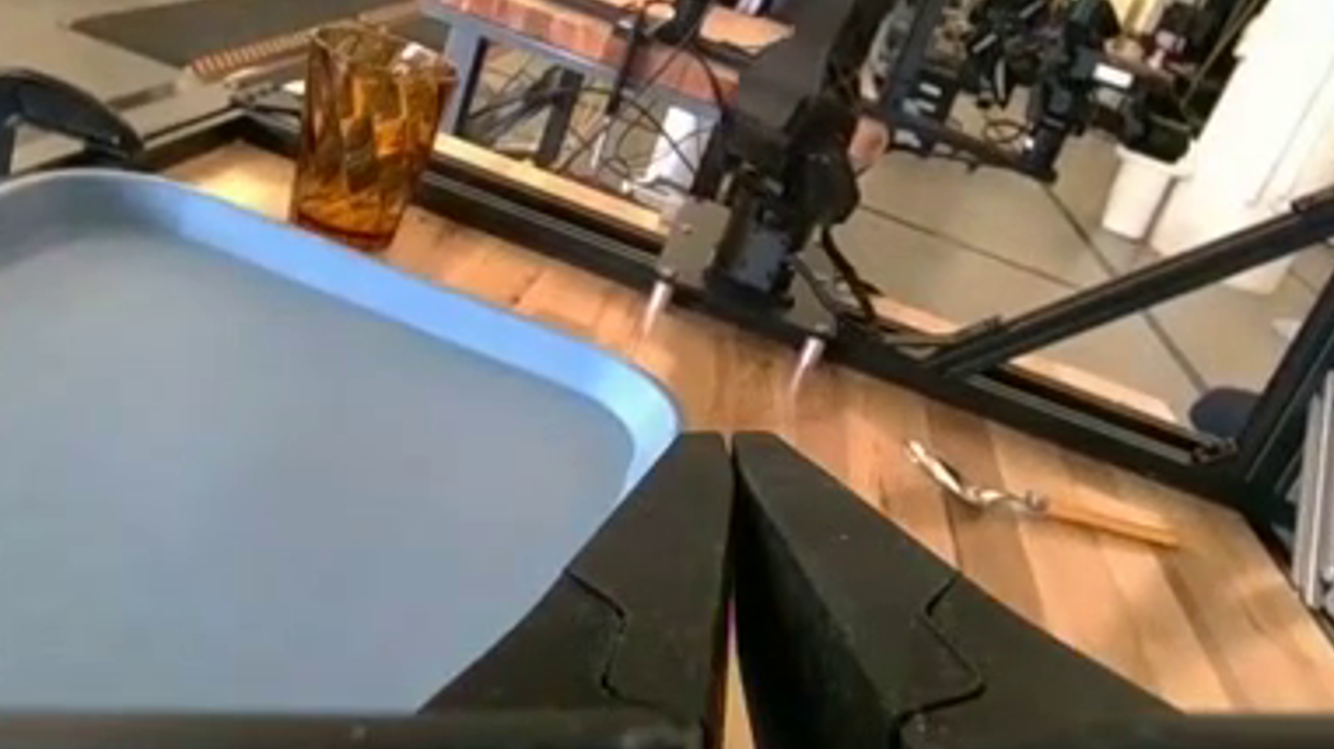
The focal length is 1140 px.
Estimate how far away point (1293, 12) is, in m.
4.486
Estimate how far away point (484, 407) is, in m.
0.554
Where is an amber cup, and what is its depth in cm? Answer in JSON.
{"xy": [383, 82], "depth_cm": 67.3}
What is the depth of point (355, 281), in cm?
60.6
